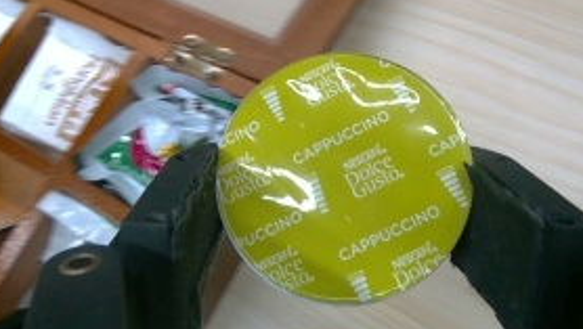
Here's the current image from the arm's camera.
depth of the point at (240,147): 87 millimetres.
the point at (386,84) range from camera: 83 millimetres.
the point at (179,17) z-depth: 193 millimetres.
the point at (105,141) vs the point at (149,313) depth delta: 111 millimetres.
how much farther the point at (525,7) is than the point at (279,143): 135 millimetres.
